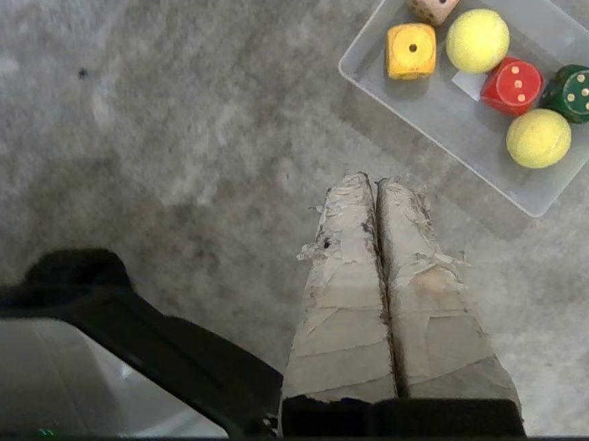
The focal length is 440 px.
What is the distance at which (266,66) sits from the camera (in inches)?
20.58

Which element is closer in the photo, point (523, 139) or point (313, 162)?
point (523, 139)

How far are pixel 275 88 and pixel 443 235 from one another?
0.27 metres

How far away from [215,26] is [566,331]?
22.81 inches

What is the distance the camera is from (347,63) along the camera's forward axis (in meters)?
0.49

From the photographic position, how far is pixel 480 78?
491 millimetres

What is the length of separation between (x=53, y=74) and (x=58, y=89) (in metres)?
0.02

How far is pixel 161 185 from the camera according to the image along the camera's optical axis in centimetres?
56.6

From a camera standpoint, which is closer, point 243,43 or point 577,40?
point 577,40

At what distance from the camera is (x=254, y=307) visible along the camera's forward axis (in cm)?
57.8

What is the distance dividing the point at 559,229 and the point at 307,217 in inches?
12.31

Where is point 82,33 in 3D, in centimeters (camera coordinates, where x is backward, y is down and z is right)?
(-54.9, -22.7, -25.5)

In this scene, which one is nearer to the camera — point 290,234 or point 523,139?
point 523,139

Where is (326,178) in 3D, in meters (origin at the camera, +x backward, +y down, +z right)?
(-0.536, -0.052, 0.039)

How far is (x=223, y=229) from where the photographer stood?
0.56m

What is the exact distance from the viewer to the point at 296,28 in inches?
20.12

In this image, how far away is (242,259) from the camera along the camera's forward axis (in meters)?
0.57

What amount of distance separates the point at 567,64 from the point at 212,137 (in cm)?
41.5

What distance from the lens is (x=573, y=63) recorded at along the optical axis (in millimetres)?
445

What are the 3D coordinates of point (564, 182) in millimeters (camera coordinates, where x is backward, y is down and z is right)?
(-443, -41, 290)

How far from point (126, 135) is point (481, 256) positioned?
466 millimetres
